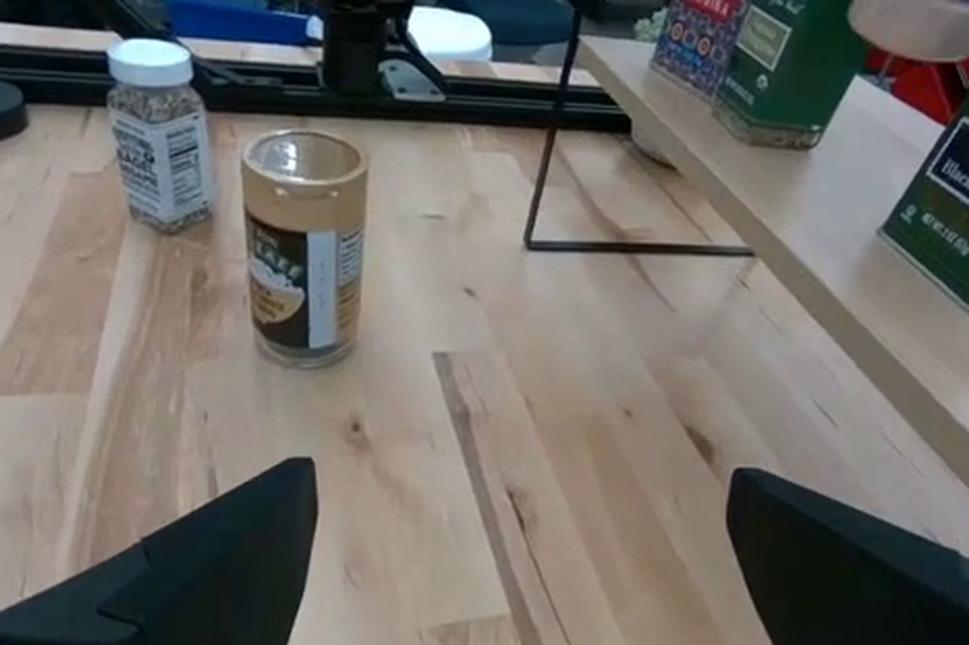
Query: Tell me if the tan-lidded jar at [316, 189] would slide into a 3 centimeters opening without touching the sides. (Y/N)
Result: N.
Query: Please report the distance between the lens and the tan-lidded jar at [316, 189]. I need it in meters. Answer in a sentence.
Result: The z-distance from the camera to the tan-lidded jar at [316, 189] is 0.299 meters.
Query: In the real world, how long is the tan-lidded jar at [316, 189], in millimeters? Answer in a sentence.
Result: A ruler laid along the tan-lidded jar at [316, 189] would read about 120 millimeters.
